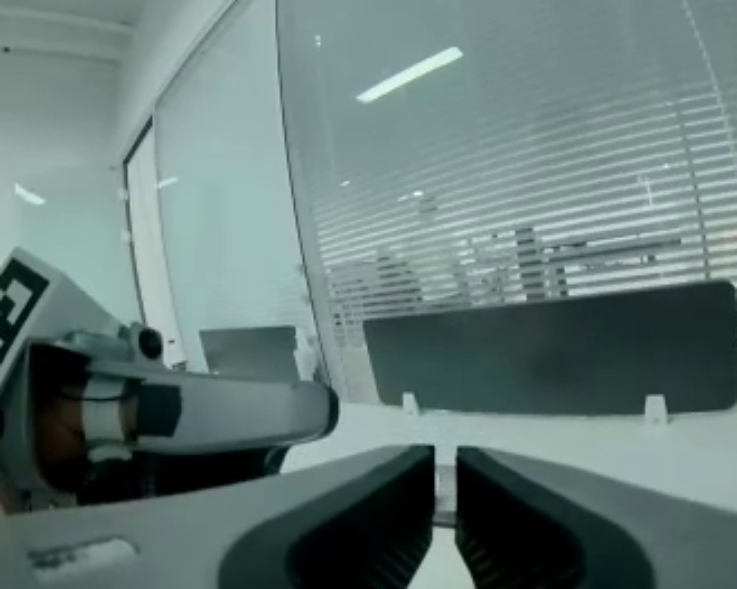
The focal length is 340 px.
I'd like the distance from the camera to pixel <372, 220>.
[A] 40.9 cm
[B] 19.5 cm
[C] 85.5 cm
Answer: C
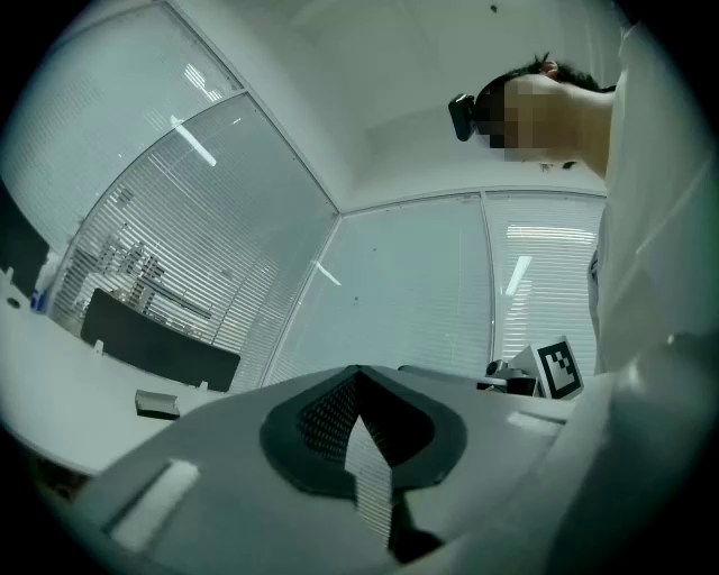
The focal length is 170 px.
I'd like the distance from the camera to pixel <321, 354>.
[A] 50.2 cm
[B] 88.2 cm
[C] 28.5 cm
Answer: B
